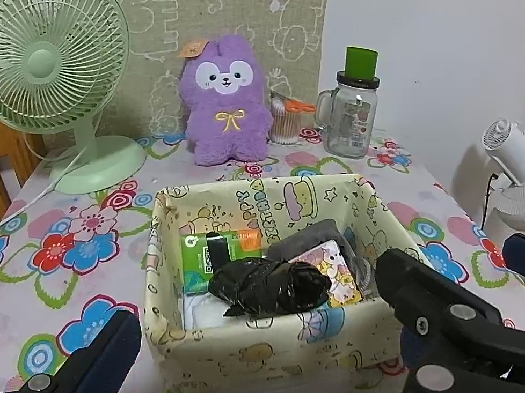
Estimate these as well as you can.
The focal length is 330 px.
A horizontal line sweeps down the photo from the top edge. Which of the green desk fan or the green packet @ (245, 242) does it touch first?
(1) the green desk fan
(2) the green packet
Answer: 1
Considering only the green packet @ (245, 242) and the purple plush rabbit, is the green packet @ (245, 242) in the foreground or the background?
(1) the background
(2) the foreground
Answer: 2
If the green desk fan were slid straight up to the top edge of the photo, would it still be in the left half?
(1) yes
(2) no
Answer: 1
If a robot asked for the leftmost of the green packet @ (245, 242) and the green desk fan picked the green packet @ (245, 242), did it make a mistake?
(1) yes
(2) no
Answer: 1
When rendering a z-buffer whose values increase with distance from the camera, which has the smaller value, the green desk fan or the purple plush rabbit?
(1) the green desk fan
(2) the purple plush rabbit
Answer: 1
